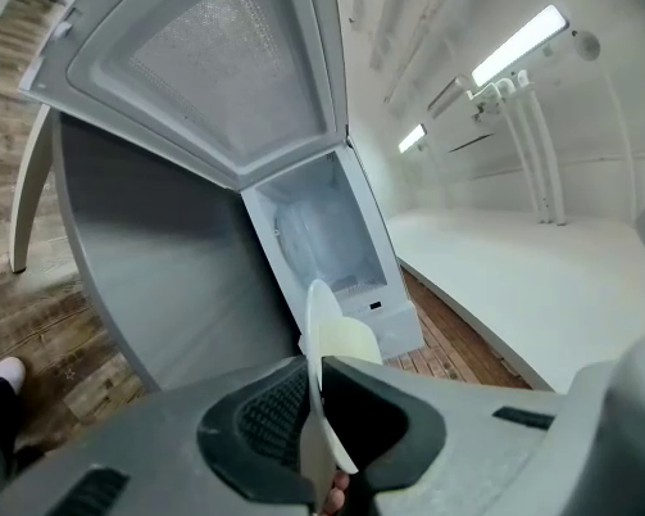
the surface at (423,94) distance to camera = 2720 millimeters.
closer: the surface at (225,148) or the surface at (416,121) = The surface at (225,148).
distance between the surface at (416,121) and the surface at (473,277) = 3955 millimeters.
camera-to-surface at (157,114) distance = 137 millimeters.
